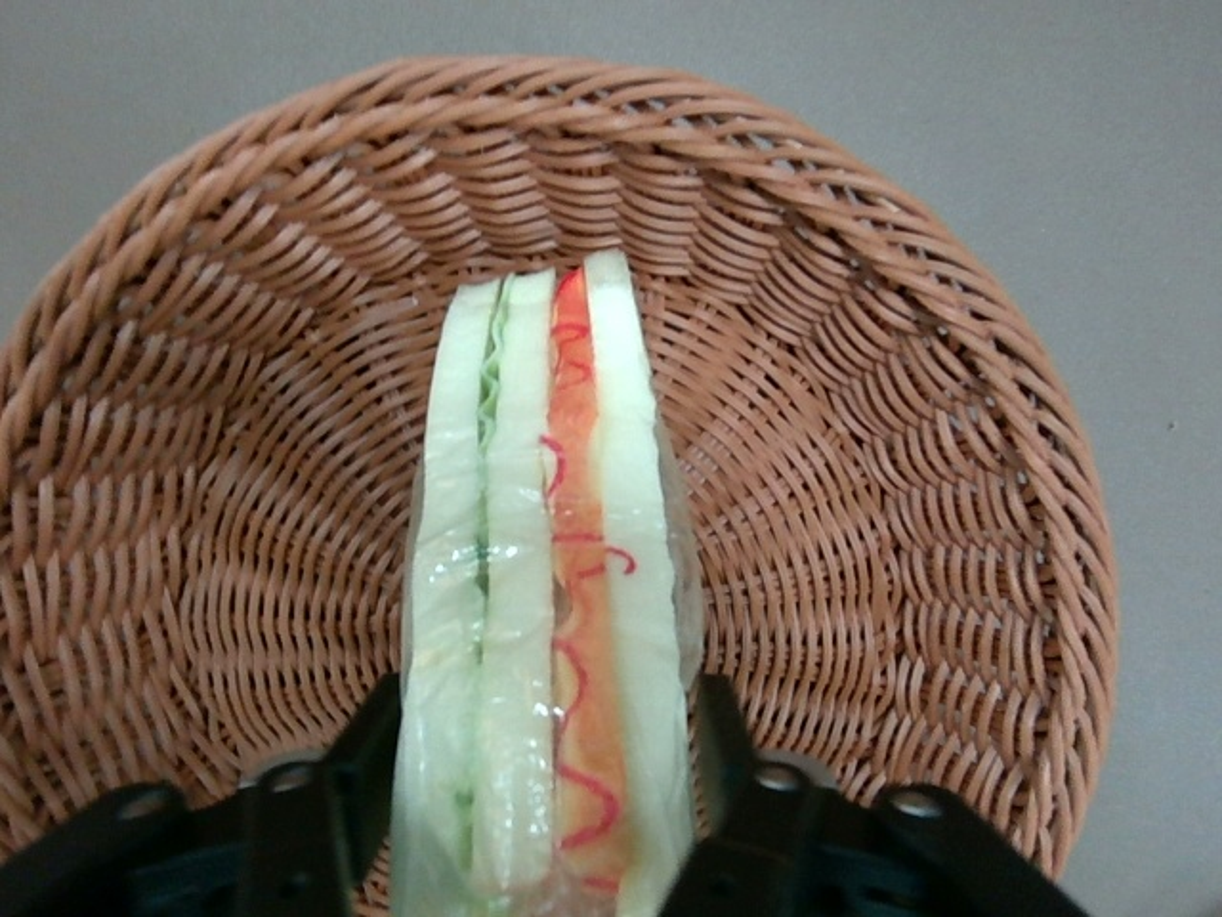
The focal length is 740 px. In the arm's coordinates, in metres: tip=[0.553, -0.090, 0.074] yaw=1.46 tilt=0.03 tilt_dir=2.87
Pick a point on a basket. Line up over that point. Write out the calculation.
Basket: pixel (214, 371)
Going straight down, the gripper lands at: (561, 705)
Error right in the picture ~ -0.098 m
Error up in the picture ~ 0.075 m
Picture right, in the arm's axes = (cos(yaw), sin(yaw)) = (cos(1.46), sin(1.46)) = (0.111, 0.994)
Picture up, in the arm's axes = (-sin(yaw), cos(yaw)) = (-0.994, 0.111)
Move = error right * picture right + error up * picture up = -0.098 * (0.111, 0.994) + 0.075 * (-0.994, 0.111) = (-0.085, -0.089) m
Target = tip + move = (0.553, -0.090) + (-0.085, -0.089) = (0.468, -0.179) m
Distance to move = sqrt((-0.085)**2 + (-0.089)**2) = 0.123 m
Lined up before moving (within 0.02 m)? 0.123 >= 0.02, so no
